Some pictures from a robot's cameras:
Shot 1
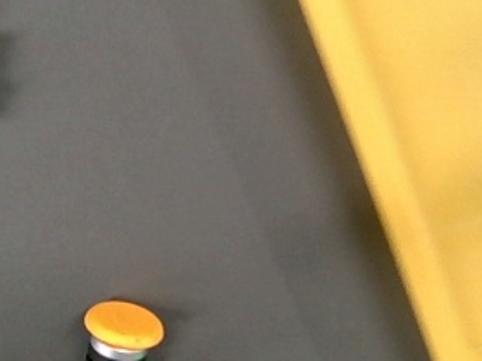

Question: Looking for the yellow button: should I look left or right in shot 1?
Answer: Left

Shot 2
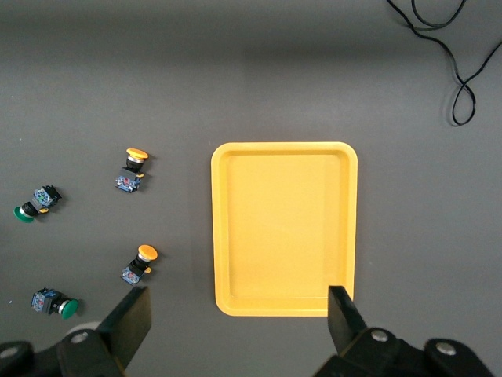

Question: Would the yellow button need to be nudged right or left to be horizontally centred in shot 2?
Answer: Right

